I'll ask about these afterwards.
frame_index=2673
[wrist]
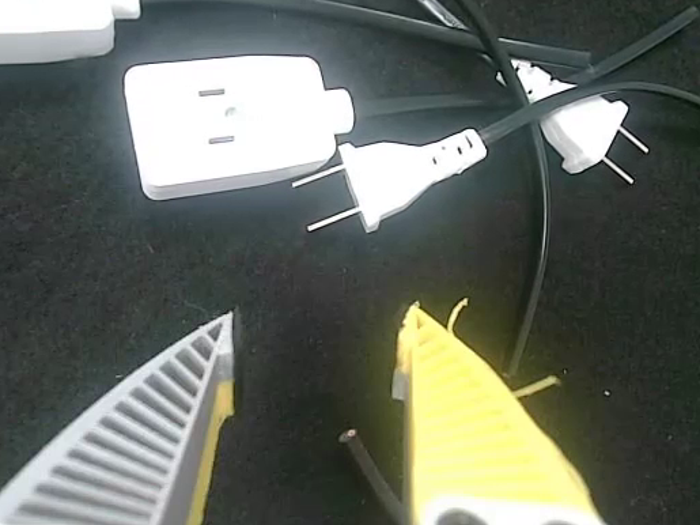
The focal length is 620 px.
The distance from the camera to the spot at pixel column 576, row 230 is 195 millimeters.
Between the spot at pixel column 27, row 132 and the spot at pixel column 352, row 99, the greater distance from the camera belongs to the spot at pixel column 352, row 99.
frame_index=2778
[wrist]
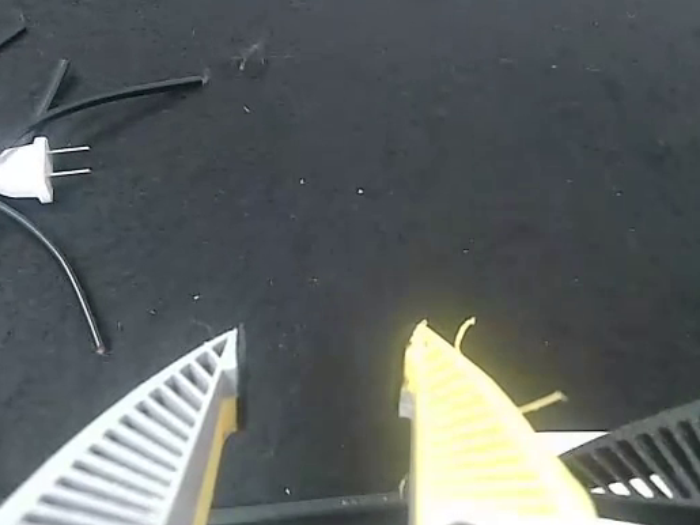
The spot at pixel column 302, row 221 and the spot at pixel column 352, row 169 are 34 millimeters apart.
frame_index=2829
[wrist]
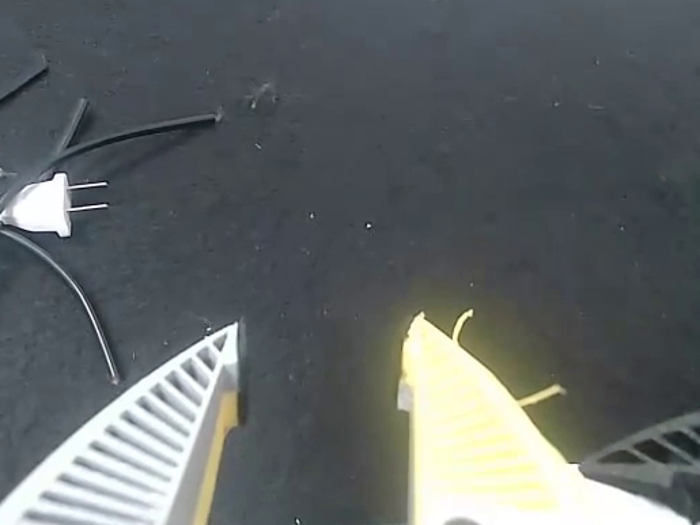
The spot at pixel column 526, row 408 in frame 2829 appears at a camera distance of 210 millimeters.
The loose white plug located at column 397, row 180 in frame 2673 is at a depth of 165 millimeters.
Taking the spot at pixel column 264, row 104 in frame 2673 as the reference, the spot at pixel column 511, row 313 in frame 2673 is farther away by 35 millimeters.
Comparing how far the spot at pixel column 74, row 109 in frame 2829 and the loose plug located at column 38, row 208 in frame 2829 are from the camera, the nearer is the loose plug located at column 38, row 208 in frame 2829.
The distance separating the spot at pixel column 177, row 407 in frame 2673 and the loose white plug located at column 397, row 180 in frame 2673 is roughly 89 millimeters.
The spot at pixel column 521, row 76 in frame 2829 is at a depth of 316 millimeters.
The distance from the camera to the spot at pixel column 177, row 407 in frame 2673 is 99 millimeters.
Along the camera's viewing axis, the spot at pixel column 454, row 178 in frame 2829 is 270 millimeters out.
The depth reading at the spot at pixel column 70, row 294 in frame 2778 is 203 millimeters.
